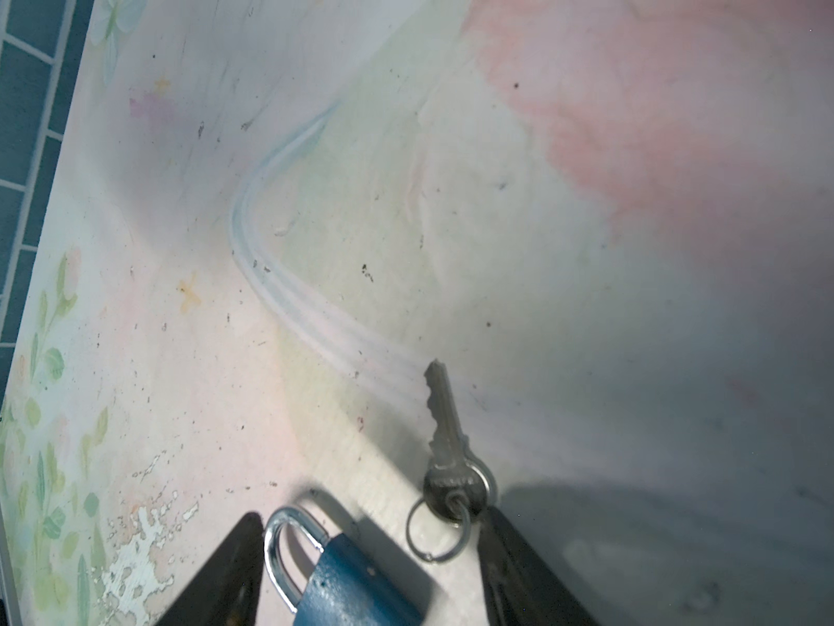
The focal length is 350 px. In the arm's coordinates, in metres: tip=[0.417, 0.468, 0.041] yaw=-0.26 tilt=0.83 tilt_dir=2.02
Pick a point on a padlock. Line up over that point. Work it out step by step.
Padlock: at (345, 590)
Where the gripper would land: (403, 504)
Offset right in the image ≈ -0.014 m
Offset up in the image ≈ -0.024 m
Image right, in the arm's axes = (cos(yaw), sin(yaw)) = (cos(-0.26), sin(-0.26)) = (0.966, -0.257)
Image up, in the arm's axes = (-sin(yaw), cos(yaw)) = (0.257, 0.966)
Move = offset right * image right + offset up * image up = -0.014 * (0.966, -0.257) + (-0.024) * (0.257, 0.966) = (-0.020, -0.020) m
Goal = tip + move = (0.417, 0.468) + (-0.020, -0.020) = (0.397, 0.448) m
Length of the move = sqrt((-0.020)^2 + (-0.020)^2) = 0.028 m
Lined up before the move (within 0.02 m)? 0.028 >= 0.02, so no
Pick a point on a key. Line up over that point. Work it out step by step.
Key: at (444, 429)
Where the gripper would land: (403, 504)
Offset right in the image ≈ 0.015 m
Offset up in the image ≈ 0.023 m
Image right, in the arm's axes = (cos(yaw), sin(yaw)) = (cos(-0.26), sin(-0.26)) = (0.966, -0.257)
Image up, in the arm's axes = (-sin(yaw), cos(yaw)) = (0.257, 0.966)
Move = offset right * image right + offset up * image up = 0.015 * (0.966, -0.257) + 0.023 * (0.257, 0.966) = (0.020, 0.018) m
Goal = tip + move = (0.417, 0.468) + (0.020, 0.018) = (0.437, 0.486) m
Length of the move = sqrt(0.020^2 + 0.018^2) = 0.027 m
Lined up before the move (within 0.02 m)? 0.027 >= 0.02, so no
